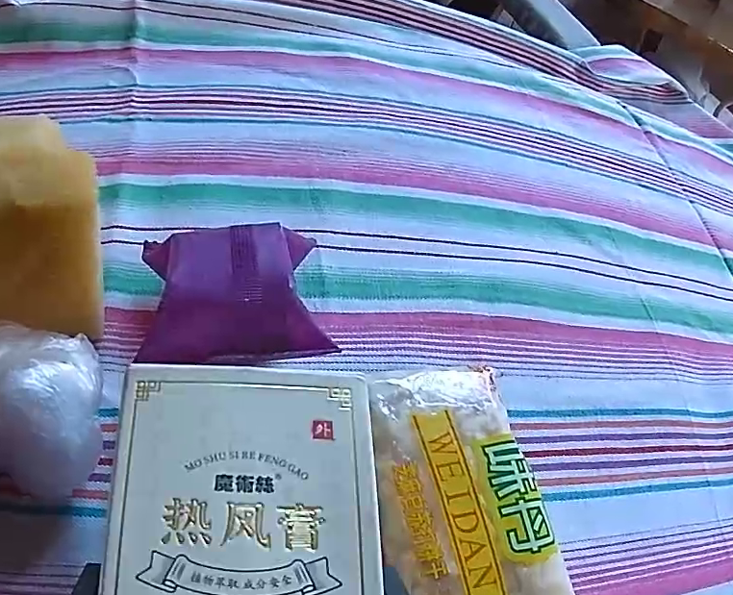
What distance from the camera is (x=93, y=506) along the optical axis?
0.136 meters

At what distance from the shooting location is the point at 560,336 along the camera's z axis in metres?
0.223

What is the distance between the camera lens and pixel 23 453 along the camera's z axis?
116mm

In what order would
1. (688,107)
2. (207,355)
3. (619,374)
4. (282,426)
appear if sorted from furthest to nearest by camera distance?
1. (688,107)
2. (619,374)
3. (207,355)
4. (282,426)

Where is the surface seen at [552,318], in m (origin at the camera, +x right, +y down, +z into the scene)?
(0.074, 0.006, 0.228)

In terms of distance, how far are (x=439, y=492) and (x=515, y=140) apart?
223mm

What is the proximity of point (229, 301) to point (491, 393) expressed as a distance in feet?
0.256

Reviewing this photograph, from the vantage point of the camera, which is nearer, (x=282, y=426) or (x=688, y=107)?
(x=282, y=426)

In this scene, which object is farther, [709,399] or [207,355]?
[709,399]

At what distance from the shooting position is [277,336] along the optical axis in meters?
0.155

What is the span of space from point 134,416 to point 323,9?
324 mm

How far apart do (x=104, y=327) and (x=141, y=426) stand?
0.079 metres

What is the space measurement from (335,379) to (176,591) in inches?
2.12

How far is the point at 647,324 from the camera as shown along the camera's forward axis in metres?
0.246

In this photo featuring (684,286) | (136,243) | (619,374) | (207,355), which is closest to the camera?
(207,355)

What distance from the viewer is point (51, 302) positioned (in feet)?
0.436

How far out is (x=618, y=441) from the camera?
0.199 metres

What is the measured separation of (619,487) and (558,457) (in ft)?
0.090

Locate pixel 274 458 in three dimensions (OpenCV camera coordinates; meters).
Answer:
(-0.017, 0.030, 0.108)

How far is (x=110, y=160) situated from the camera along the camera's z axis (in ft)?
0.734

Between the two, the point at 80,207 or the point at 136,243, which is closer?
the point at 80,207

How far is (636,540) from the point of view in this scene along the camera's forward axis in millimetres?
175

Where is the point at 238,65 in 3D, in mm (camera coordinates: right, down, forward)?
(-60, -124, 289)
